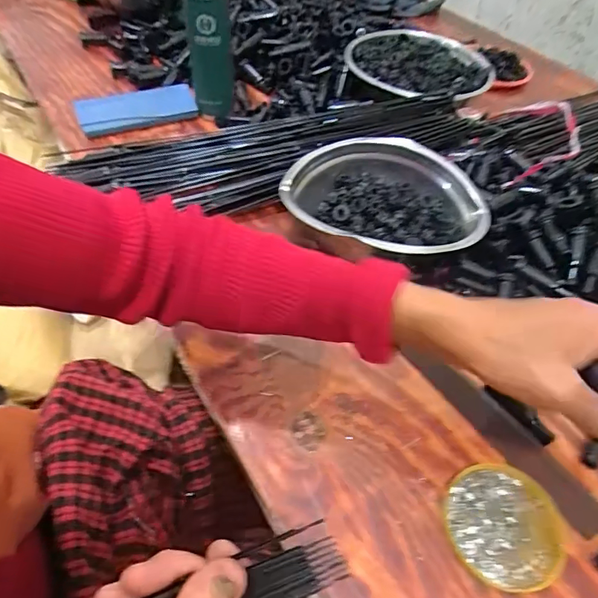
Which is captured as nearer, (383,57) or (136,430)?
(136,430)

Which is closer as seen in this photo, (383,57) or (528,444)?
(528,444)

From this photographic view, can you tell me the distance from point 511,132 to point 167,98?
50.8 centimetres

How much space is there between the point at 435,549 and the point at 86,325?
0.96 m

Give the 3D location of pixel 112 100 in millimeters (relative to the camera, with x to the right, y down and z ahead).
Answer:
(-280, -297, 663)

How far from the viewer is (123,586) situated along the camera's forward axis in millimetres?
227

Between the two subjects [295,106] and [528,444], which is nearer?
[528,444]

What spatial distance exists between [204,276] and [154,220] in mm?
50

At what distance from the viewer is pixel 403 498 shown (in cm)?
34.0

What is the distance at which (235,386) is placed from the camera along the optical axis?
1.282 feet

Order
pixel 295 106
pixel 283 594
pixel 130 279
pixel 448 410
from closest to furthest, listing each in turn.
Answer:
pixel 283 594 → pixel 130 279 → pixel 448 410 → pixel 295 106

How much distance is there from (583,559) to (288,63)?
706mm

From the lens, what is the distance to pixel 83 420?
490 millimetres

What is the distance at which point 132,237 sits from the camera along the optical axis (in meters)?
0.28

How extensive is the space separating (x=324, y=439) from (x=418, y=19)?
933mm

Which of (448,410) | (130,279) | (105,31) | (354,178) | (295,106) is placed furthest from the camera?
(105,31)

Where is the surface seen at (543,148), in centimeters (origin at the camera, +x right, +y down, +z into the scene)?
(33.7, -20.7, 61.0)

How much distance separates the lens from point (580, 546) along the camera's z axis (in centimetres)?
32.3

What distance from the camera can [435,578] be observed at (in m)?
0.31

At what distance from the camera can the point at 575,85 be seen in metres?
0.84

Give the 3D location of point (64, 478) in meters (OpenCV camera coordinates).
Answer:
(-0.227, 0.174, 0.429)

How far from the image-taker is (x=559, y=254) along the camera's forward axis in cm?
46.4

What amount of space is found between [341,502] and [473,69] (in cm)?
67.9
